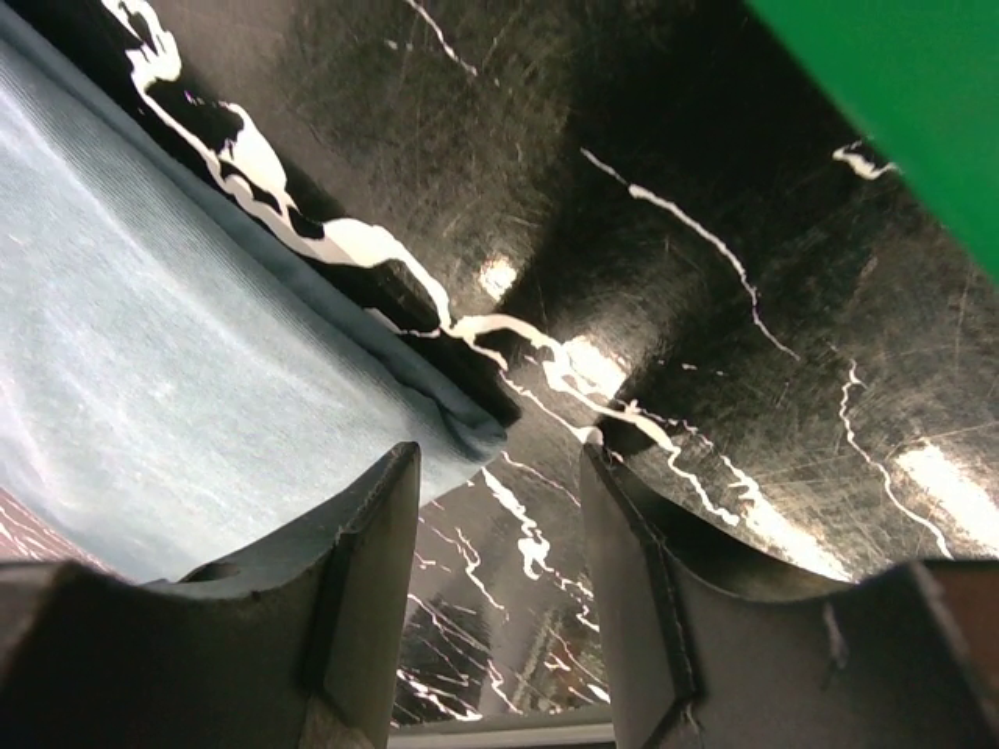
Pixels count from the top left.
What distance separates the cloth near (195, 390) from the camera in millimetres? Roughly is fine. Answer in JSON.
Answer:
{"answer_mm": 196}
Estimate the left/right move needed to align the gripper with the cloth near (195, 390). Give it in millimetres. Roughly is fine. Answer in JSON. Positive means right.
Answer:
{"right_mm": -98}
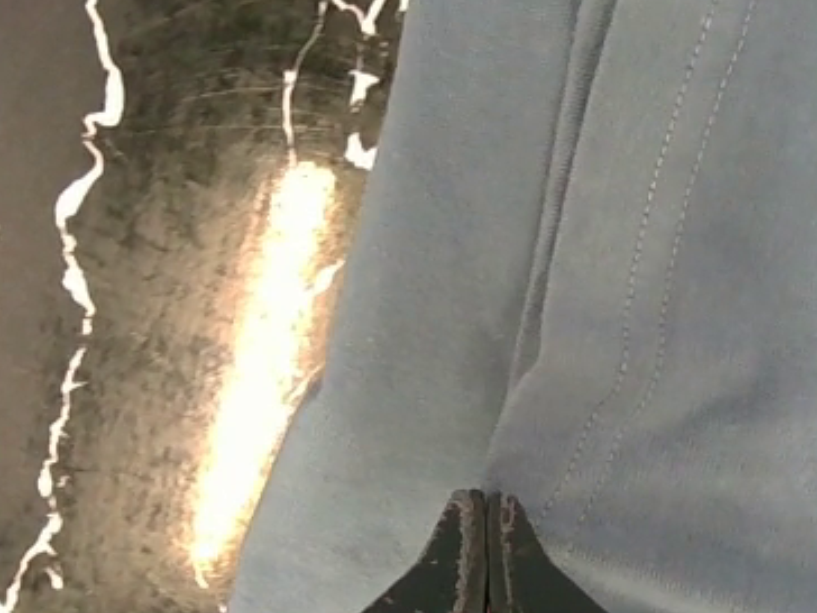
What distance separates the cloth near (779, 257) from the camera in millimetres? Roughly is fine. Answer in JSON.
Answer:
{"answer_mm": 141}
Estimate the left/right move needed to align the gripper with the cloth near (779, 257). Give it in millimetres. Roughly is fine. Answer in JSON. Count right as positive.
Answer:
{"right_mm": 48}
